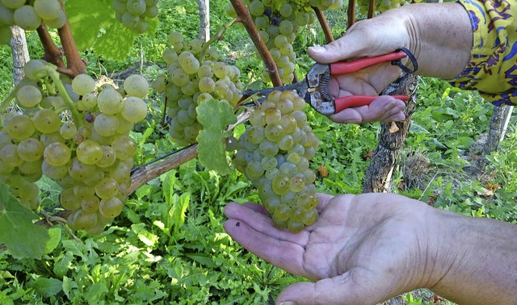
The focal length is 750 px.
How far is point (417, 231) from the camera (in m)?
0.764
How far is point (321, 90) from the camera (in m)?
0.851
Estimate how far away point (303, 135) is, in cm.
75.7
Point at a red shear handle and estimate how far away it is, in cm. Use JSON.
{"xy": [359, 101], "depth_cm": 85.8}
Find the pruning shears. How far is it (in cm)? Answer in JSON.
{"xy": [322, 78], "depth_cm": 84.9}
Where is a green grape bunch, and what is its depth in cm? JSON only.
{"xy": [281, 160], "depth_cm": 74.7}
